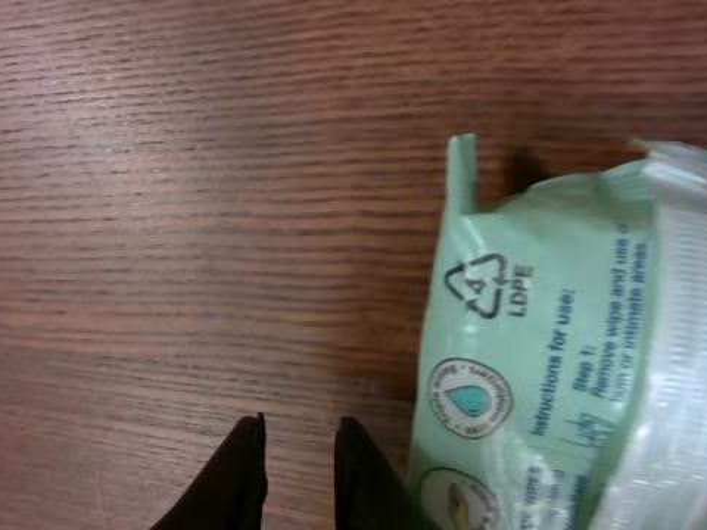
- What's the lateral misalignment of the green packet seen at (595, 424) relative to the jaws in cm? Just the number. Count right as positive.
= 3.9
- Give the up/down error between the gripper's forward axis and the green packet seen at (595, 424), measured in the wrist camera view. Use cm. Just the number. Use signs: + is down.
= -2.7
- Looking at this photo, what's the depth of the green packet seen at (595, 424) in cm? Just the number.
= 6.1
